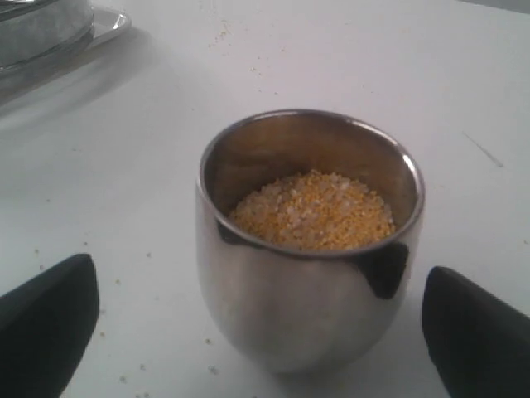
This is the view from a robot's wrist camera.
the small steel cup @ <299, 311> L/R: right
